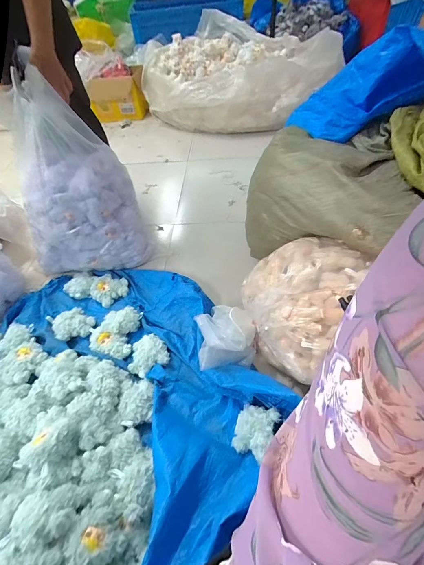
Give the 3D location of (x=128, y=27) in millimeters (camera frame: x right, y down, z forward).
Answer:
(-611, -1872, 2101)

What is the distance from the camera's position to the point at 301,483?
0.651 ft

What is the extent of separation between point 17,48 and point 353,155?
88.8cm

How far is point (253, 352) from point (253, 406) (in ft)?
0.494

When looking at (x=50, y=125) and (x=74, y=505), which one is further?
(x=50, y=125)

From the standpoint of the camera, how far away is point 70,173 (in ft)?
3.137

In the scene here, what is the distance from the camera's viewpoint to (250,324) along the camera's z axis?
82.1cm

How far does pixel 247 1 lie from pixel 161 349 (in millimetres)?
2419

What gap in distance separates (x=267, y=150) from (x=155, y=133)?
1.144 meters

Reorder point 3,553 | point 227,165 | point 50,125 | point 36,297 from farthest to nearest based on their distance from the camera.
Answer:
point 227,165, point 36,297, point 50,125, point 3,553

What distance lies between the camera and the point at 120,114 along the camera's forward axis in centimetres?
202.2

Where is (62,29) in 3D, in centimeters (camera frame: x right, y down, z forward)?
(-43.0, -73.0, 82.6)

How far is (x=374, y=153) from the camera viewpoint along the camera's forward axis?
2.754 feet

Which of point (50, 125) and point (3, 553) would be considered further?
point (50, 125)

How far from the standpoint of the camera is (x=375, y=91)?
0.803m

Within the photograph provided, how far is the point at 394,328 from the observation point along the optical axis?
0.145 metres

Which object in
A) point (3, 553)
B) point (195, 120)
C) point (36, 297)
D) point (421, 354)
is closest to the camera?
point (421, 354)

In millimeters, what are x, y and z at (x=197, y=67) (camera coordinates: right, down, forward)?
(-84, -1230, 1651)

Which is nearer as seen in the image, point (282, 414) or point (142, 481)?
point (142, 481)

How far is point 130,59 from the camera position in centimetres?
214.1

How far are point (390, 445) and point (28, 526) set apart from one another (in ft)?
2.391

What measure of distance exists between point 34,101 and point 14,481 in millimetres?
933

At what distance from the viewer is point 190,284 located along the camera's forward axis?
3.393 feet
